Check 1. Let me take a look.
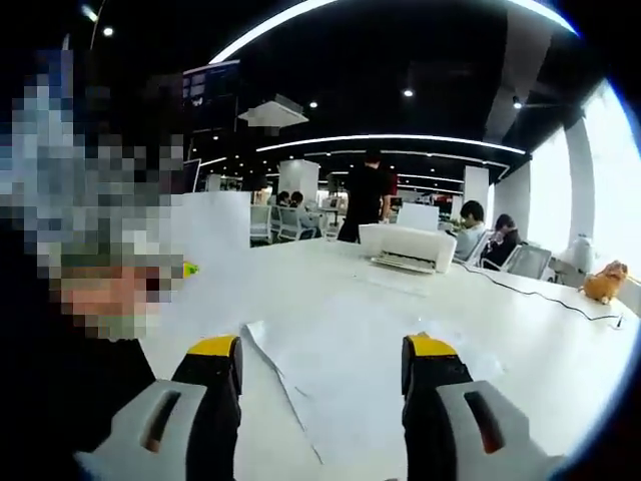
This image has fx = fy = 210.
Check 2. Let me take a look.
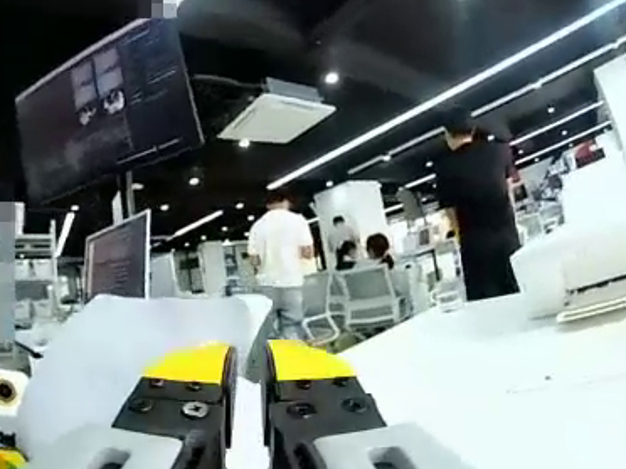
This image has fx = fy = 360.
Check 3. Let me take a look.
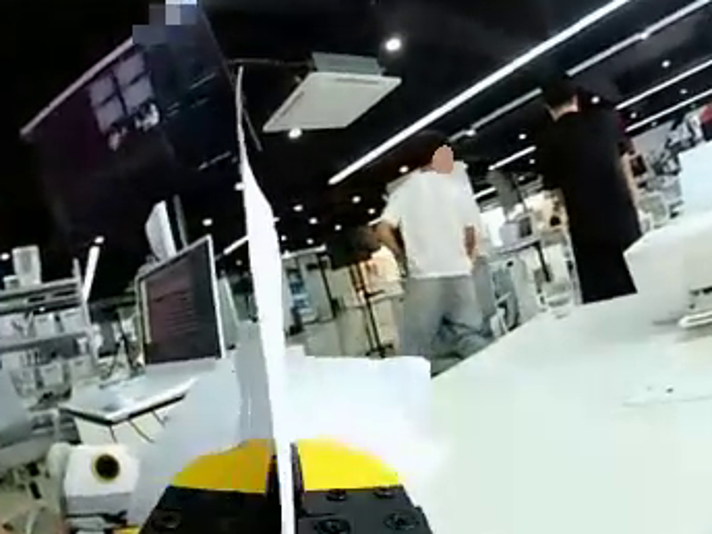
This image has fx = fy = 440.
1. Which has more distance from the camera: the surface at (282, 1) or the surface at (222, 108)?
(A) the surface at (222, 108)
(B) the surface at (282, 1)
B
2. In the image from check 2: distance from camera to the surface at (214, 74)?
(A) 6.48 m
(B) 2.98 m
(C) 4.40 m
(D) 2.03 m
B
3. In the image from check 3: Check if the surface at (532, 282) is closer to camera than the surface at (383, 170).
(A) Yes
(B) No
A
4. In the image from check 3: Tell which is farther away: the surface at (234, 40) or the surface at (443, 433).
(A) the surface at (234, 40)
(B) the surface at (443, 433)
A
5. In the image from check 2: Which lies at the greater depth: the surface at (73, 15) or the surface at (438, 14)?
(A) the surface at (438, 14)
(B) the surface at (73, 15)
A
